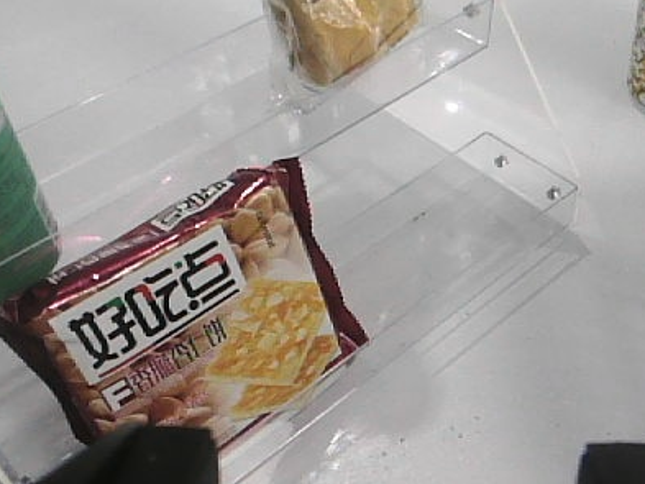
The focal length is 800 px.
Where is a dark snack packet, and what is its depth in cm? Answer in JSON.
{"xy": [205, 319], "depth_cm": 36.0}
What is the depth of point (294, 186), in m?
0.38
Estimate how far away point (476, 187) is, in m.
0.55
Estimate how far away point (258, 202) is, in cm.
36.1
